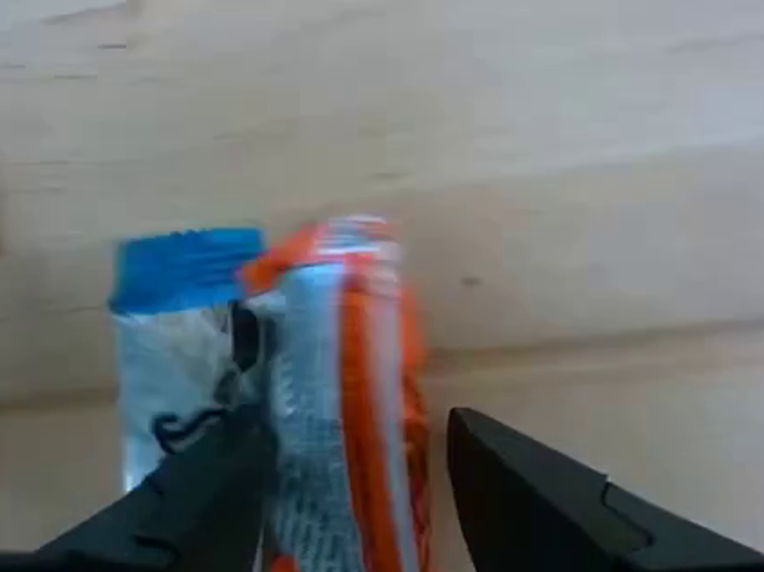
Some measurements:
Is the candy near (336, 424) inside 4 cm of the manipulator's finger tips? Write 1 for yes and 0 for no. 1
